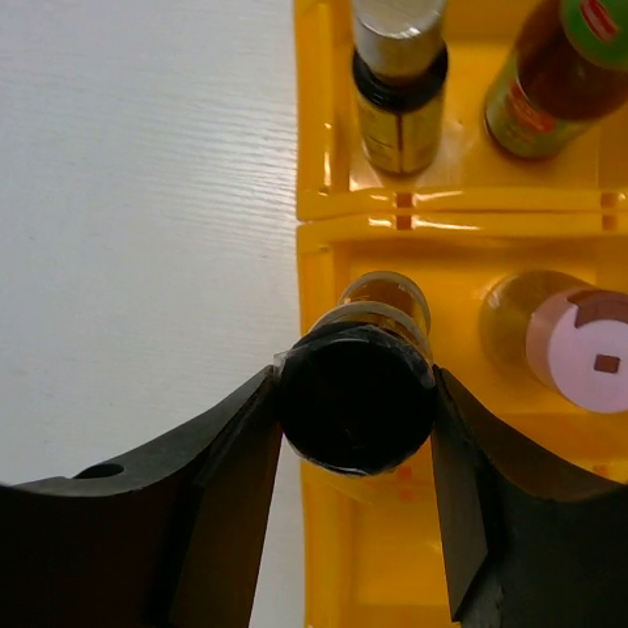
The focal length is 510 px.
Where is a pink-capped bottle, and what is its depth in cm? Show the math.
Pixel: (595, 347)
Edge pixels: (558, 391), (593, 285)
Size in pixels = √((593 − 558)² + (391 − 285)²) = 112 px
True size ≈ 4.4 cm
Distance = focal length × true size / size in pixels = 510 × 4.4 / 112 = 20.0 cm
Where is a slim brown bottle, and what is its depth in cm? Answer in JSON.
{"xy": [399, 92], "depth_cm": 18.0}
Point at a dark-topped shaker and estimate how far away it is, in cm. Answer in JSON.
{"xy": [357, 399], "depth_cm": 12.9}
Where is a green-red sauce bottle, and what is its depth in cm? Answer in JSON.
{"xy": [563, 79], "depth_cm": 18.1}
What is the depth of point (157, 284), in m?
0.307
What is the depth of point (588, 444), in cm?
24.6
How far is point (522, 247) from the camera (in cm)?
28.9
